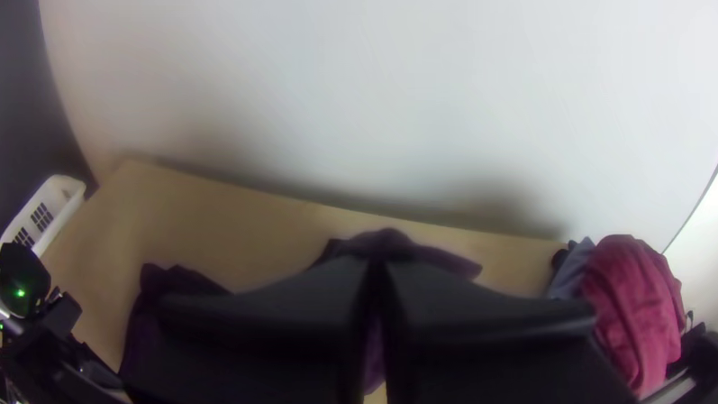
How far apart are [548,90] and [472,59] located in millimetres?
140

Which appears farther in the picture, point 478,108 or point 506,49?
point 478,108

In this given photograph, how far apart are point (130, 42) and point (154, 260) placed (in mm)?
579

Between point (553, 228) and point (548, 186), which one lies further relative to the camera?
point (553, 228)

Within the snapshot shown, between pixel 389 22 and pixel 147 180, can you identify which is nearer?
pixel 389 22

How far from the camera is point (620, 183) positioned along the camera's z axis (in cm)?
47.3

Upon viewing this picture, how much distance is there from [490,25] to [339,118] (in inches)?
12.66

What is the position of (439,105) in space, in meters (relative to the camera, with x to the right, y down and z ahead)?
(0.136, -0.164, 0.497)

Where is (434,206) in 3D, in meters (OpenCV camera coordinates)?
(0.163, 0.012, 0.658)

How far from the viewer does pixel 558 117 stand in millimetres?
440

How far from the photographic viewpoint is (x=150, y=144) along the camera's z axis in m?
0.819

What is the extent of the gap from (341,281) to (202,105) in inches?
28.72

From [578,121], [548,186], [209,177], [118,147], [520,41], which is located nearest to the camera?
[520,41]

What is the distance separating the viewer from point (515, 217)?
61.5 centimetres

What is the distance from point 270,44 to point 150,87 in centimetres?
43.4

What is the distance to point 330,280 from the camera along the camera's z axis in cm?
6.7

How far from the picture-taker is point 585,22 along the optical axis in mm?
314

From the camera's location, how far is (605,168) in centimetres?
46.5

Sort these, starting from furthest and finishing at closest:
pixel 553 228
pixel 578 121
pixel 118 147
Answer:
1. pixel 118 147
2. pixel 553 228
3. pixel 578 121

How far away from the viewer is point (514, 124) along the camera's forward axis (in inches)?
18.80

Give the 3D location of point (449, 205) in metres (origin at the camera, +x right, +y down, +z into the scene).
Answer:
(0.193, 0.008, 0.641)

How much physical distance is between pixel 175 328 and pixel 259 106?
0.629 metres

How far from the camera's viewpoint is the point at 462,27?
394mm
